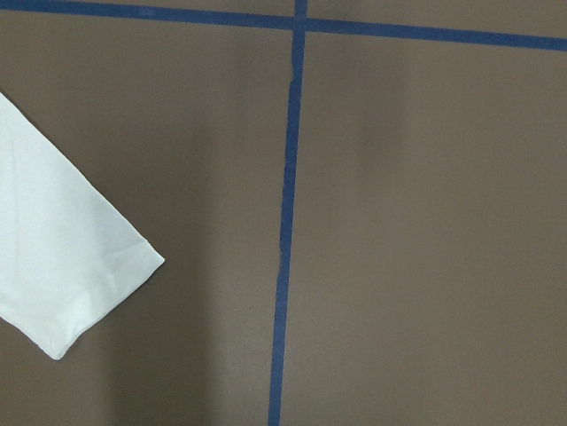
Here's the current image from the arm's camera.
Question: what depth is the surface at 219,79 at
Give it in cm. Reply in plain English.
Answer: From the lens, the surface at 219,79 is about 32.5 cm away.

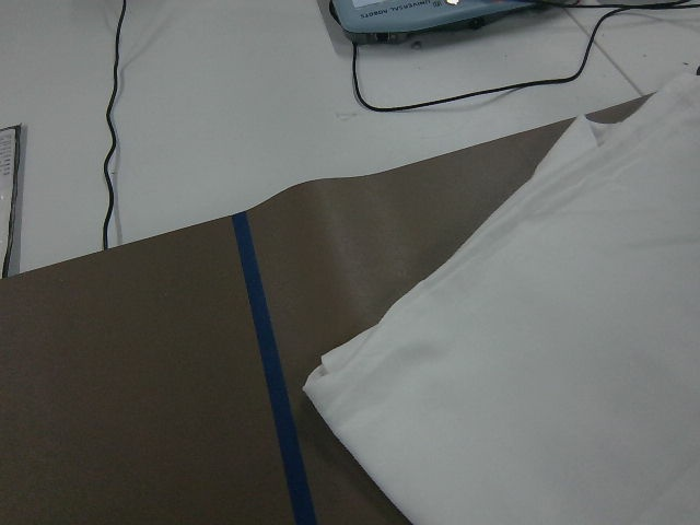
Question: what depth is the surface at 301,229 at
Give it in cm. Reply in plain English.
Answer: From the lens, the surface at 301,229 is about 33.5 cm away.

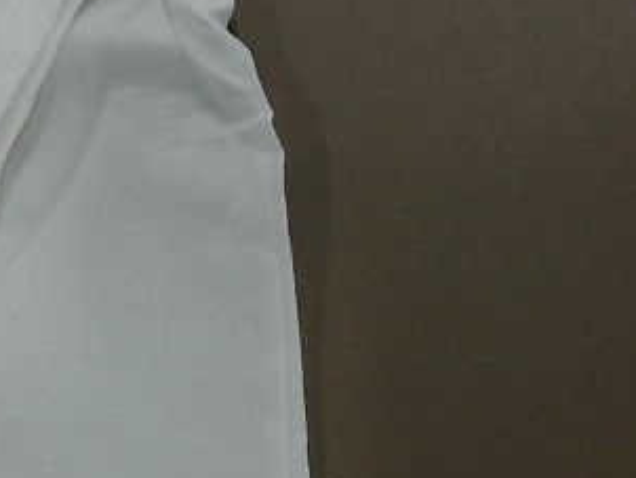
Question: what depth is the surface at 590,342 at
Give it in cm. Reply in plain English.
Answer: From the lens, the surface at 590,342 is about 27.9 cm away.

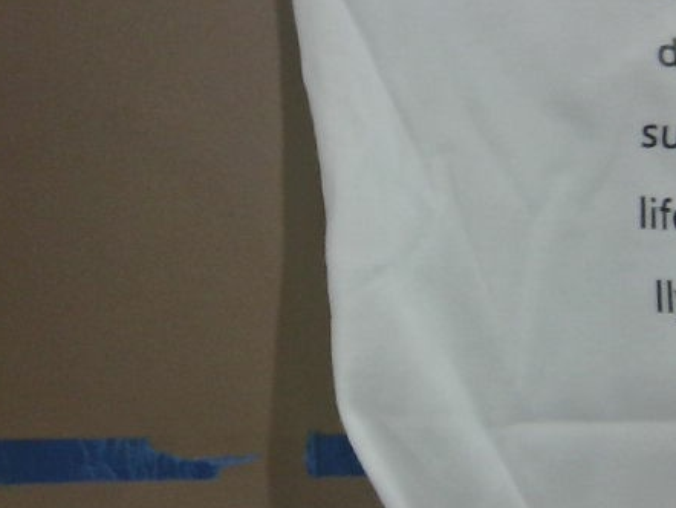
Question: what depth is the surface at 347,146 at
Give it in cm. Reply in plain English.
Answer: From the lens, the surface at 347,146 is about 17.7 cm away.

